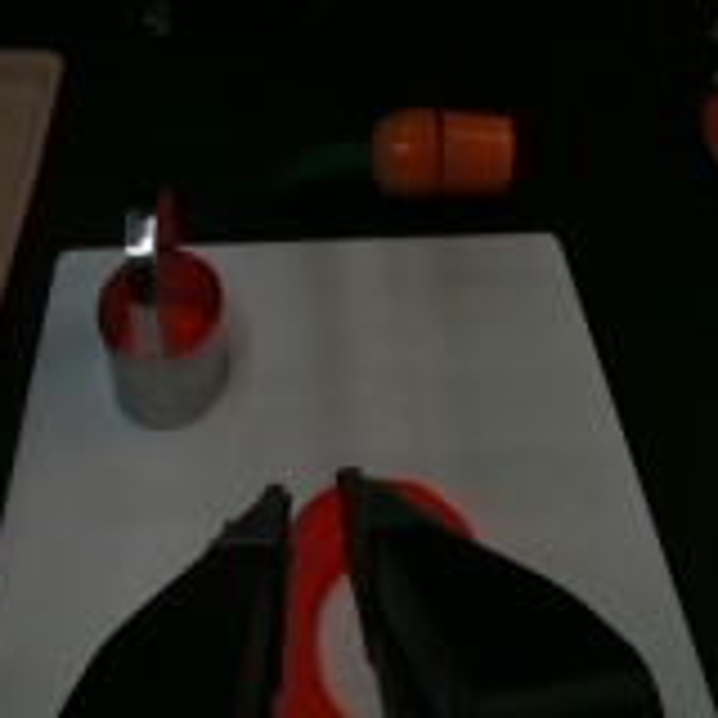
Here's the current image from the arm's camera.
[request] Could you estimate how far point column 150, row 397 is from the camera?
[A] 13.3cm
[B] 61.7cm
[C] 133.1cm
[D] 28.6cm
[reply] D
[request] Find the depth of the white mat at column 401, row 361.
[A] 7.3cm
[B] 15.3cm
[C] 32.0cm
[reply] C
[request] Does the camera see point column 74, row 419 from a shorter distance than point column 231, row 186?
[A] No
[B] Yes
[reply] B
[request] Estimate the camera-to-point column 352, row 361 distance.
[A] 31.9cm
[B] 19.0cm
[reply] A
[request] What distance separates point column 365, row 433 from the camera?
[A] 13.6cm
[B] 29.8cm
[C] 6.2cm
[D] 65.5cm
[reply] B
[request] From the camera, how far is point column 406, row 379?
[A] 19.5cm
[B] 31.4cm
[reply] B
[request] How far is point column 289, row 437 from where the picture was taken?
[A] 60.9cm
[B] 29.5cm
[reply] B
